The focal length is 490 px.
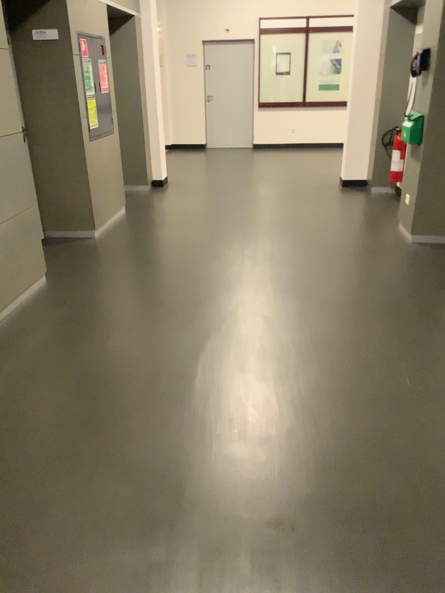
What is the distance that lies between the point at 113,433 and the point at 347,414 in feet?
3.45

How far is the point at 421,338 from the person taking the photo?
2.86 meters

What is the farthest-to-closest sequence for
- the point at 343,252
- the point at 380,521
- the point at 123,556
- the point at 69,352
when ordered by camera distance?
the point at 343,252, the point at 69,352, the point at 380,521, the point at 123,556

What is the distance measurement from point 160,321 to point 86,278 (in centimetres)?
101

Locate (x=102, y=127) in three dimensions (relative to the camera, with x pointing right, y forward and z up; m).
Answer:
(-1.18, 4.85, 1.61)

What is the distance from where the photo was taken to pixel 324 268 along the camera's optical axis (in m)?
3.86

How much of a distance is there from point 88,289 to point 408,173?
305cm

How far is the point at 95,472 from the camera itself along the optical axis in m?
1.93

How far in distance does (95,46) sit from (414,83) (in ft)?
9.60

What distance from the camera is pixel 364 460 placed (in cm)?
197

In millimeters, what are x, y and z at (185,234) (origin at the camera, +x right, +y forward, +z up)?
(-349, 4750, 542)

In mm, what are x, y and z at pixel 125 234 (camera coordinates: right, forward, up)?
(-942, 4801, 548)

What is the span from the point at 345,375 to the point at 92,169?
10.5 feet

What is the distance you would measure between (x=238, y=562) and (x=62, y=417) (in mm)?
1082

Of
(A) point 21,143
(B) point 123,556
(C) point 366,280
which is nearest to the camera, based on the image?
(B) point 123,556

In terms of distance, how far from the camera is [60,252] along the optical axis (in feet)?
14.4

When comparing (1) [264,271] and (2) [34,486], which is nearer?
(2) [34,486]

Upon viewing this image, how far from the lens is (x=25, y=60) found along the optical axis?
4.13m

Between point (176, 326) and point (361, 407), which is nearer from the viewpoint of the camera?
point (361, 407)

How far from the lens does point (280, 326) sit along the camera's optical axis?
3.01m

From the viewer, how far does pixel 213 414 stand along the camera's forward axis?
2.24 meters

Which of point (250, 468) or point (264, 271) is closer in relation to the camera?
point (250, 468)

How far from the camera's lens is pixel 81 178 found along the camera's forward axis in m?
4.48
